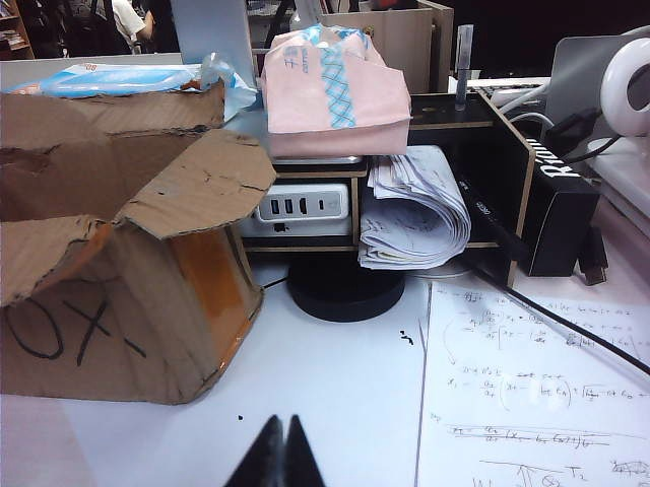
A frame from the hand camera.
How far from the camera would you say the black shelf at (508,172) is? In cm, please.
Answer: The camera is 37.1 cm from the black shelf at (508,172).
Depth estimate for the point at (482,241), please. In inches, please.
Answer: I'd estimate 14.6 in.
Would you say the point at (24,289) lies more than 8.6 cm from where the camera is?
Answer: yes
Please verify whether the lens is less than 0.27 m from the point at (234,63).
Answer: no
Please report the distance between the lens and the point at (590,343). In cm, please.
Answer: Depth: 33.2 cm.
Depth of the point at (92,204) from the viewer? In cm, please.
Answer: 34.1 cm, roughly.
